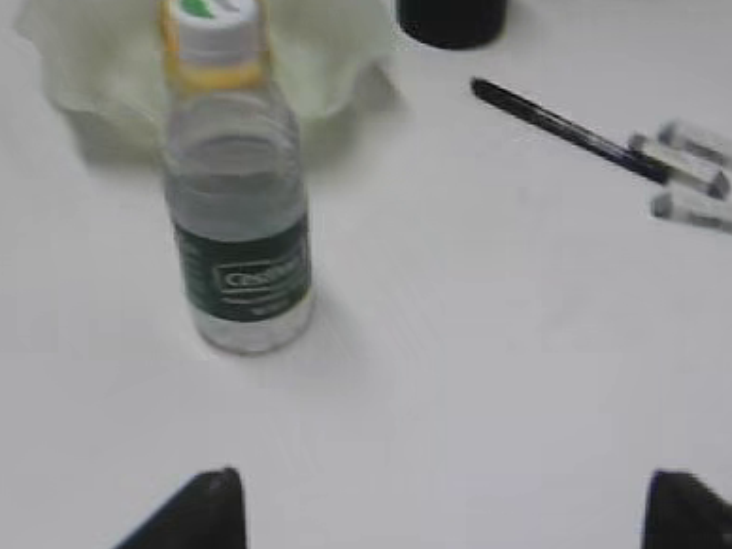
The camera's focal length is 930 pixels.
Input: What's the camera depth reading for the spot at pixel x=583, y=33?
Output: 647 millimeters
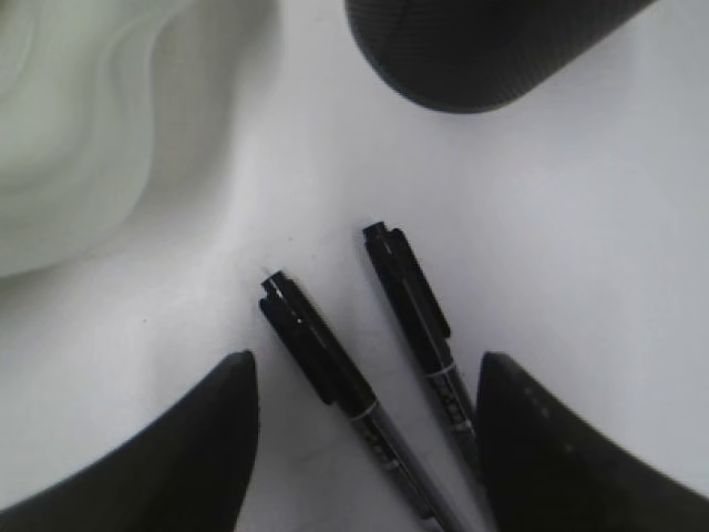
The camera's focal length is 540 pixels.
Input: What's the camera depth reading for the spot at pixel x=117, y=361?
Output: 161 millimeters
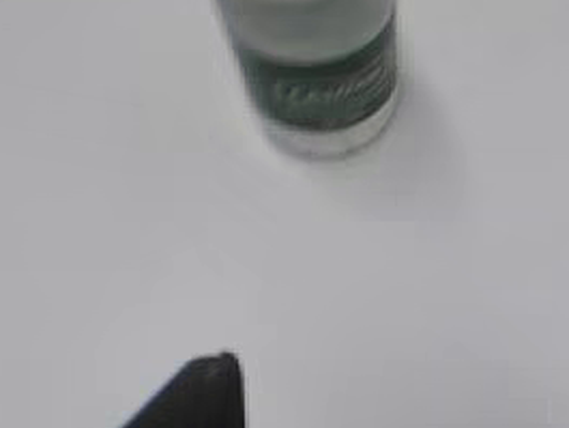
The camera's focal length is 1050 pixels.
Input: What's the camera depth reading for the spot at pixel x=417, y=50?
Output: 428 millimeters
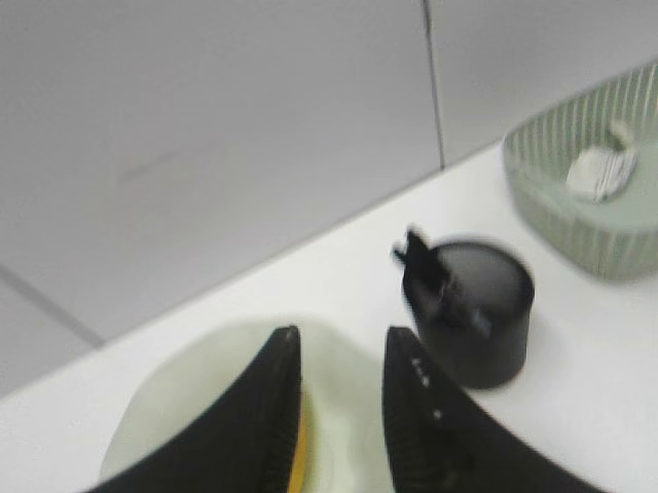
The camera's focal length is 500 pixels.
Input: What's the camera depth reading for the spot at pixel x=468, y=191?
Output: 521 millimeters
